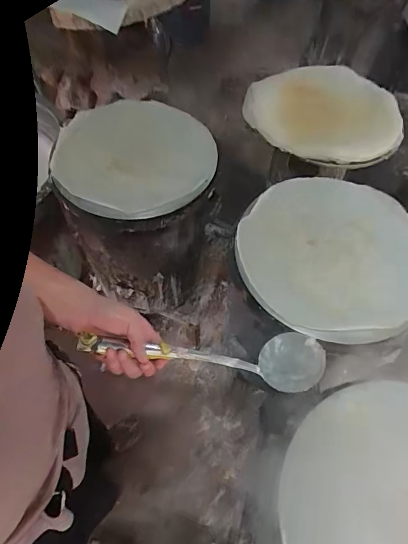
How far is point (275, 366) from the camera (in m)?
0.498
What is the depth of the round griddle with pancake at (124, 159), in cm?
95.6
